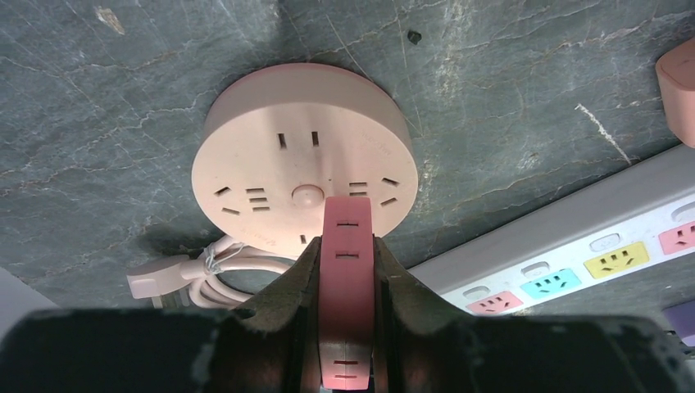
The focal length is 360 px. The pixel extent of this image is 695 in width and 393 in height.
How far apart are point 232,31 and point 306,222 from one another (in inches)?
3.50

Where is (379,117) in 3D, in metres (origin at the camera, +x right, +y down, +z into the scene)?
(0.010, -0.031, 0.137)

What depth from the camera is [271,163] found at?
14.4 centimetres

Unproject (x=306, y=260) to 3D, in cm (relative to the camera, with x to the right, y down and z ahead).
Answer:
(-1.5, 1.9, 10.9)

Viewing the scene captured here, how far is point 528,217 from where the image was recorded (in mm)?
226

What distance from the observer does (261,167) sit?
0.15m

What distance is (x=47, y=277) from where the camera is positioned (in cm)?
25.2

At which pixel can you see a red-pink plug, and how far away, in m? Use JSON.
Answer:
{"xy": [347, 270], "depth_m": 0.107}

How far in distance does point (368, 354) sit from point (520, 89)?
131 mm

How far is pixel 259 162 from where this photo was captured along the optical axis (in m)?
0.14

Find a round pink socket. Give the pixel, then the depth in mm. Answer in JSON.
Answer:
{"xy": [287, 155], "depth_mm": 142}

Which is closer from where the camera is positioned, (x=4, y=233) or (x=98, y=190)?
(x=98, y=190)

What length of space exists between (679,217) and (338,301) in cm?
20.4

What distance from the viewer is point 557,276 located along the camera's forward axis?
0.776ft

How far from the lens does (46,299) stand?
27.6cm

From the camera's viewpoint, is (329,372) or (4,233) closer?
(329,372)

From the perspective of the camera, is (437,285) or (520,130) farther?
(437,285)

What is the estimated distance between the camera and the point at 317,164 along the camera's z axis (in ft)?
0.48

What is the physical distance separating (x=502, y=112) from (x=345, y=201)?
0.315 ft
